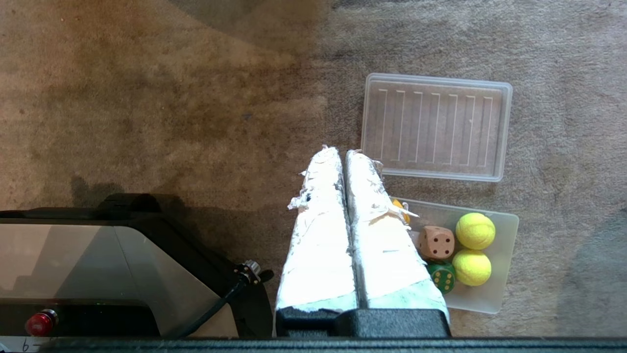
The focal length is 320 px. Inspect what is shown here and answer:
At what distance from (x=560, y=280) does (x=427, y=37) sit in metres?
0.55

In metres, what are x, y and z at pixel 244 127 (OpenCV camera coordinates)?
(-0.134, -0.099, 0.604)

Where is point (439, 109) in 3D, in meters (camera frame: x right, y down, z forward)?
(0.236, -0.132, 0.593)

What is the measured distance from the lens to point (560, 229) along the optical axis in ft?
2.02

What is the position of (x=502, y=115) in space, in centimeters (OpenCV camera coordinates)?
(35.8, -12.0, 59.3)

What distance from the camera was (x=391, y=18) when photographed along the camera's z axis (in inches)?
22.94

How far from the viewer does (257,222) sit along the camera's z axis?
62.0cm

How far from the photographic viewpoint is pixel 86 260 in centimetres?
37.7

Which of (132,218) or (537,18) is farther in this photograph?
(537,18)

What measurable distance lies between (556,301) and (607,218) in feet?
0.63

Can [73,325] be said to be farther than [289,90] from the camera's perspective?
No

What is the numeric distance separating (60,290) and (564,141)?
2.785 feet

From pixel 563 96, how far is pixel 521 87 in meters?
0.08

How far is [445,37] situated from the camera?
58.4 centimetres

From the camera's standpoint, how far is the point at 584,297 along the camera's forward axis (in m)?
0.63

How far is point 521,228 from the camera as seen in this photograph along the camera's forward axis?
615 millimetres

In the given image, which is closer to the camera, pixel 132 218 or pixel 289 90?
pixel 132 218

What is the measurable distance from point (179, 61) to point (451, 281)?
65.2 cm

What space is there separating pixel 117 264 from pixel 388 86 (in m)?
0.51

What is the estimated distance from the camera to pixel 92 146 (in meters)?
0.61

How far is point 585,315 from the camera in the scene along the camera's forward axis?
63.1cm
